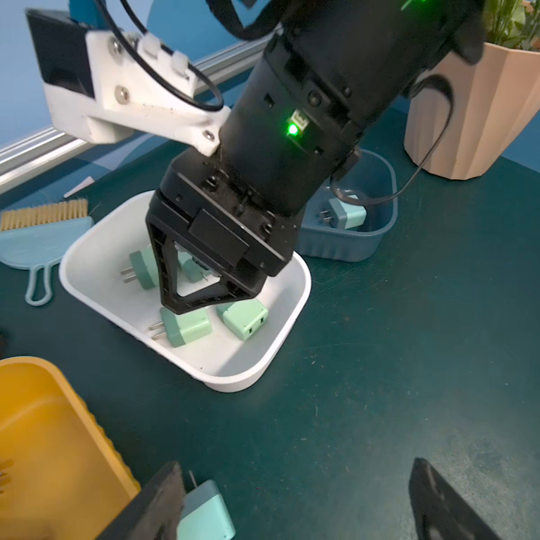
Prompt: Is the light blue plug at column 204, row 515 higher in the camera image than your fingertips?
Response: No.

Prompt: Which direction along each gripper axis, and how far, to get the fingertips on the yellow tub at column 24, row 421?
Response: Left by 10.0 in, down by 5.6 in, forward by 5.4 in.

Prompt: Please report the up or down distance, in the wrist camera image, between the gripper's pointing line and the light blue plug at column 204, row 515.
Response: Down by 6.5 in.

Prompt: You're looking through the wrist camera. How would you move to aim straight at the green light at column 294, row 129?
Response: Left by 0.0 in, up by 3.4 in.

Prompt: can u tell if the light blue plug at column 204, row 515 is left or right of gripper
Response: Left.

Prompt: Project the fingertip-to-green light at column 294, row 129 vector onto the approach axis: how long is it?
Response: About 3.1 in.

